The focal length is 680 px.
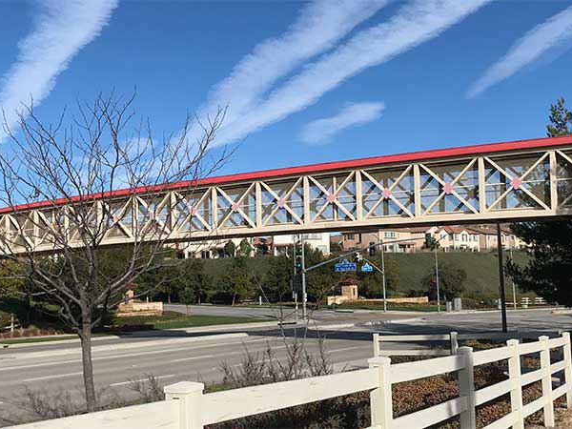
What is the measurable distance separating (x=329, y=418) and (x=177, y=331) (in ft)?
114

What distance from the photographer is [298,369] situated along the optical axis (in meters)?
9.90

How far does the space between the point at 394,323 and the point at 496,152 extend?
24.8m

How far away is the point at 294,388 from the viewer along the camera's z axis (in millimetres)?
4039

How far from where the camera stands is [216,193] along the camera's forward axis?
89.2ft

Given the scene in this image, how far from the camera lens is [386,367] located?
4829mm

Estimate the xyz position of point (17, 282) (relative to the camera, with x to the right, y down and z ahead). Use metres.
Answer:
(-13.90, 3.53, 35.14)

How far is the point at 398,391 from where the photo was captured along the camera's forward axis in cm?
1045

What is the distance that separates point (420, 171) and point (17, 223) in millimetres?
16407

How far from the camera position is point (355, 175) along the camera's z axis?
24507mm

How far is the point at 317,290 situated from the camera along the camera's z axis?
67.1 metres

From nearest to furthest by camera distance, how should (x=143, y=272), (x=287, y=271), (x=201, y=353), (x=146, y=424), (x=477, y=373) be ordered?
(x=146, y=424), (x=143, y=272), (x=477, y=373), (x=201, y=353), (x=287, y=271)

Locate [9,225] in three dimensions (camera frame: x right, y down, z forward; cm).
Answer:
(-882, 35, 2162)

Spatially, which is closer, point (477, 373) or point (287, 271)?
point (477, 373)

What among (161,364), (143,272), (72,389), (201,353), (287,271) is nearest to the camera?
(143,272)

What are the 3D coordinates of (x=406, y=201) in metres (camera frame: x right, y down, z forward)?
(4.26, -0.45, 23.80)

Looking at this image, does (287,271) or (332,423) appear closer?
(332,423)

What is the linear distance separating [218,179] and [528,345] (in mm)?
19523

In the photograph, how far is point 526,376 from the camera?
7964mm

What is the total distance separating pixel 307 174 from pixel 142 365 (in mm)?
9363

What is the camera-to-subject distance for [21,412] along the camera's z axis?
1167 cm

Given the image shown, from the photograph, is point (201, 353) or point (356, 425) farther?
point (201, 353)

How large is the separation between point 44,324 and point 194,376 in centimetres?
2827
